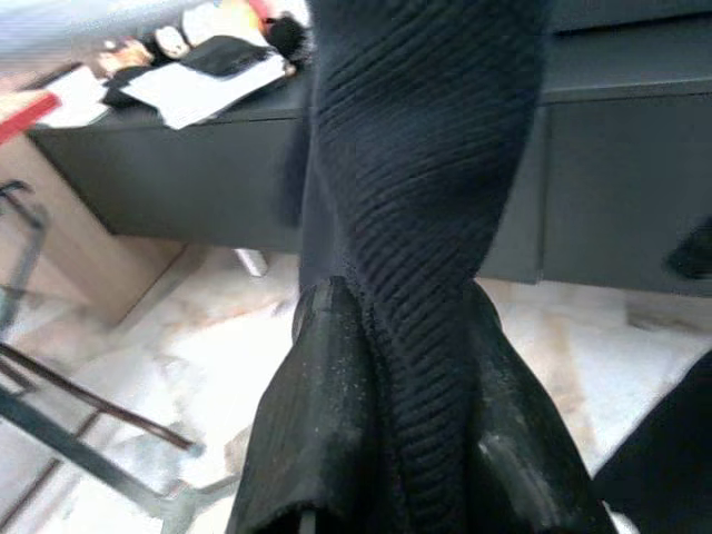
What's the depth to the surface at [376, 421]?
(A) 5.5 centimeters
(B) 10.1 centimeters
A

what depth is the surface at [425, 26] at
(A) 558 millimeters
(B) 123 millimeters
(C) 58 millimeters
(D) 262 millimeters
C

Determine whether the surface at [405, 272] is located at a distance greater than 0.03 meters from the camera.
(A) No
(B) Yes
B

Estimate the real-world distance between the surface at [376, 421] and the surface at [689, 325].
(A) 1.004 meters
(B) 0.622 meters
A

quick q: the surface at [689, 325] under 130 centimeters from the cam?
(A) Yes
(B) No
A

